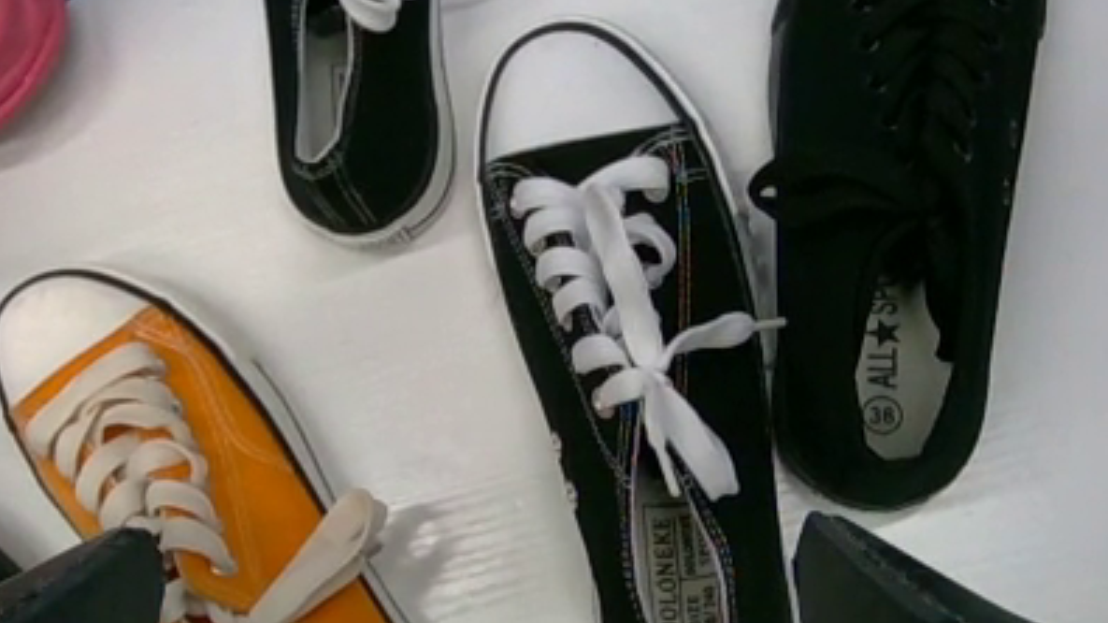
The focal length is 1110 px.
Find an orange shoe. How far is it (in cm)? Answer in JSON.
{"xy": [150, 425], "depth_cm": 37.2}
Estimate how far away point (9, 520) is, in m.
0.434
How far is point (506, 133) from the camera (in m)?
0.385
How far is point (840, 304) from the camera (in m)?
0.336
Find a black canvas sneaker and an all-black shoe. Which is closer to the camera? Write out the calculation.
Black canvas sneaker: pixel (610, 223), depth ≈ 32.0 cm
All-black shoe: pixel (910, 18), depth ≈ 35.4 cm
Depths: 32.0 < 35.4
Closer: black canvas sneaker
